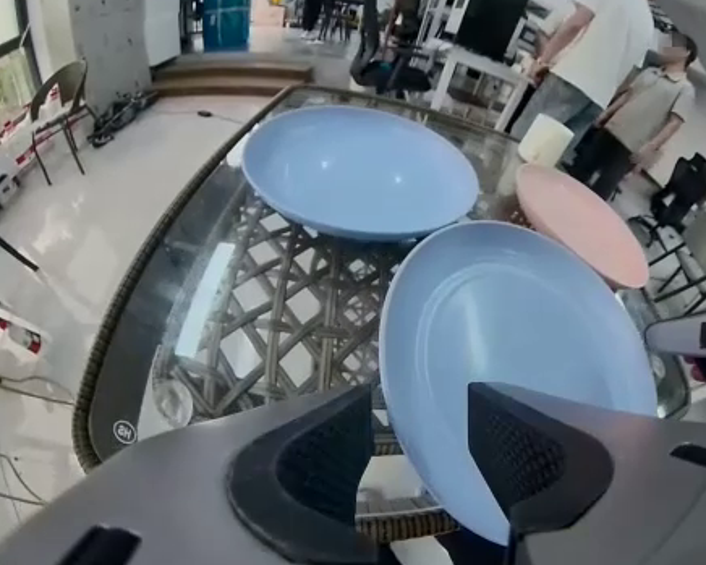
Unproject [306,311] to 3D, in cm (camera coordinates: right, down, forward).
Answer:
(-3.4, 2.2, 18.7)

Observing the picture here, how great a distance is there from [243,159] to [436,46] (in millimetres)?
1980

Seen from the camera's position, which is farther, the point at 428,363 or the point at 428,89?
the point at 428,89

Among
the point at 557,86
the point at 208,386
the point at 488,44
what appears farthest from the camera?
the point at 488,44

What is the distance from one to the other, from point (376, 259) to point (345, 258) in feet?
0.089

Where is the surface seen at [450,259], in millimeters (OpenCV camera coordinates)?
(78, -18, 185)

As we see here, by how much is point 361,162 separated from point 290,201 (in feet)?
0.369

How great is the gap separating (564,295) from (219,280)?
0.309 metres

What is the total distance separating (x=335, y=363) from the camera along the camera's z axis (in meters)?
0.168

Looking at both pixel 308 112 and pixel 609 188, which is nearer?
pixel 308 112

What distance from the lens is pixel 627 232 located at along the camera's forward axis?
23.4 centimetres

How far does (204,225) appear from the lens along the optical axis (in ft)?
0.715

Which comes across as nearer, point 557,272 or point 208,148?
point 557,272

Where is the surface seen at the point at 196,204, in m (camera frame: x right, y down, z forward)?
(-0.156, -0.072, 0.227)

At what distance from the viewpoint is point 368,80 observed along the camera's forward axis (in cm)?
138.4

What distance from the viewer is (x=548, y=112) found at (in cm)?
75.7

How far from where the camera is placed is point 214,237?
21.4 cm

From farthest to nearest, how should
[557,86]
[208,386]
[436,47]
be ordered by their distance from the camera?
[436,47] > [557,86] > [208,386]

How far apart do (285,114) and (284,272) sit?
0.205 m

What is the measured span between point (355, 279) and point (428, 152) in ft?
0.688

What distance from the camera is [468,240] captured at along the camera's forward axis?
0.188m

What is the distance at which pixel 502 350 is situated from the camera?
0.169 metres

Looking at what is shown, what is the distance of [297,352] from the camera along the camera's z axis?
17.0 cm
